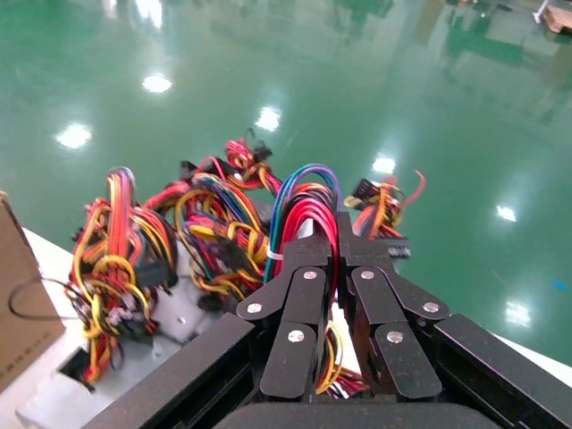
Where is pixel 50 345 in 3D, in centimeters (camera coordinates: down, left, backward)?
(18.9, 33.9, -57.3)

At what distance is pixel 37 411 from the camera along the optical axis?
0.792 feet

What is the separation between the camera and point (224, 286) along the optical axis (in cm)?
29.2

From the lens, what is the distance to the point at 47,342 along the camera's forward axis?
56.5 centimetres

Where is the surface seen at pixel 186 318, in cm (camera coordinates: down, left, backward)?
(7.9, 7.5, -29.8)

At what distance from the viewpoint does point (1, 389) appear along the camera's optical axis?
20.43 inches

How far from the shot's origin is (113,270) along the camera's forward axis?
255 millimetres

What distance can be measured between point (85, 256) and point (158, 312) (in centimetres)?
6.8

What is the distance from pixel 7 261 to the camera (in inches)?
17.31

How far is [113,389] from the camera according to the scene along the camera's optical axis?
10.19 inches

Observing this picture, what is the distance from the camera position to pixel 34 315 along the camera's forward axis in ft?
1.688

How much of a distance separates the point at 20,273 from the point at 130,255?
0.280 metres

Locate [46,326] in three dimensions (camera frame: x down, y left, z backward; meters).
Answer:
(0.155, 0.328, -0.548)

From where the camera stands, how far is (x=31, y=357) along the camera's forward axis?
1.789 ft

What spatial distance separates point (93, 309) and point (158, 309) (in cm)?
6.8

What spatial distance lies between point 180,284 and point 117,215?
0.238 ft

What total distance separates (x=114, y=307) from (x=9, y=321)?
0.329 metres

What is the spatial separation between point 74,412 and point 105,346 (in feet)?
0.135
